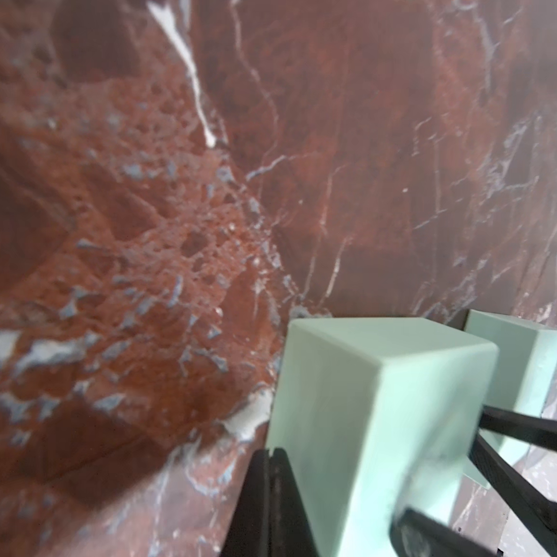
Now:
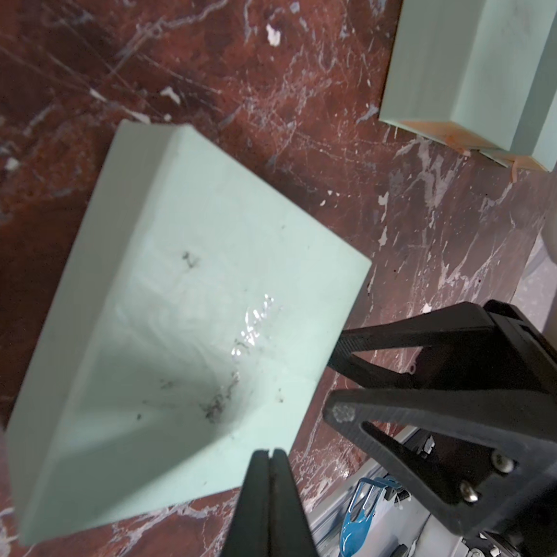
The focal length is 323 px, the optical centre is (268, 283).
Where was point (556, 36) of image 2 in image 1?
[504, 356]
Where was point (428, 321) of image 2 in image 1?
moved
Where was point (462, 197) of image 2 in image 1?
hidden
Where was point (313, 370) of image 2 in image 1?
moved
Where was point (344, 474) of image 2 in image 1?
out of view
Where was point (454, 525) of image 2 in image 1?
moved
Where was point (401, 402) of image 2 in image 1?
moved
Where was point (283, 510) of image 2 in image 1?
on the gripper
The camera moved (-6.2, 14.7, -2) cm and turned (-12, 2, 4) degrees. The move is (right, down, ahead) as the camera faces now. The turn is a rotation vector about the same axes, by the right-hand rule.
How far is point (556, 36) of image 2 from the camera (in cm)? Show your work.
Same point in image 1: (504, 356)
Lens distortion: small, but non-square pixels can throw off triangulation
Depth: about 21.8 cm
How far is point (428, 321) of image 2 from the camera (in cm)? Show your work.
Same point in image 1: it moved, so can't triangulate
Depth: about 15.5 cm
